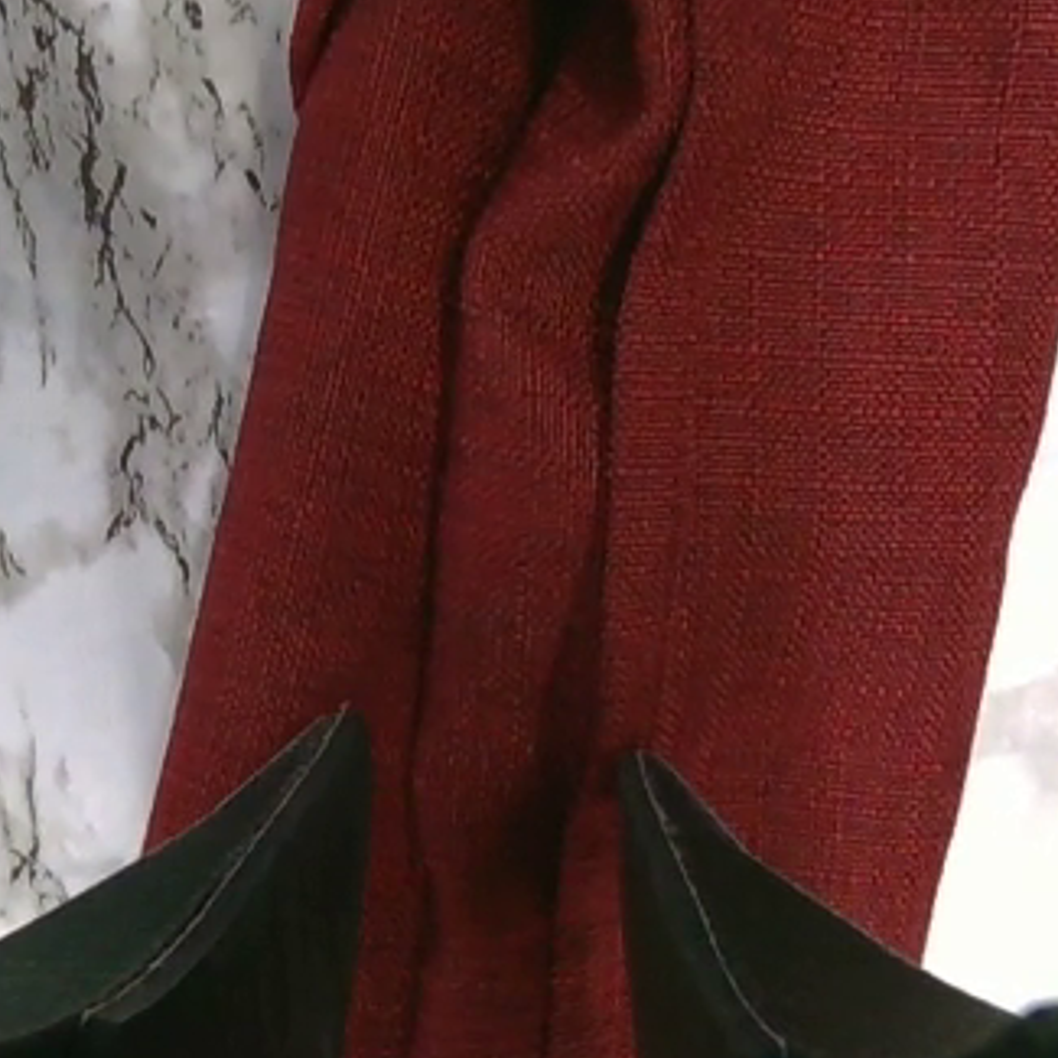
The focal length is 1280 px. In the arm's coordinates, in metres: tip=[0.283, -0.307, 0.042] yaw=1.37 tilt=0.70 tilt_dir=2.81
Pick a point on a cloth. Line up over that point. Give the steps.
Cloth: at (698, 180)
Where the gripper would land: (477, 763)
Gap right in the picture ≈ 0.026 m
Gap up in the picture ≈ 0.069 m
Picture right, in the arm's axes = (cos(yaw), sin(yaw)) = (cos(1.37), sin(1.37)) = (0.199, 0.980)
Picture up, in the arm's axes = (-sin(yaw), cos(yaw)) = (-0.980, 0.199)
Move = gap right * picture right + gap up * picture up = 0.026 * (0.199, 0.980) + 0.069 * (-0.980, 0.199) = (-0.062, 0.039) m
Goal = tip + move = (0.283, -0.307) + (-0.062, 0.039) = (0.221, -0.268) m
Distance to move = sqrt((-0.062)^2 + 0.039^2) = 0.073 m
Lined up before moving (within 0.02 m)? 0.073 >= 0.02, so no
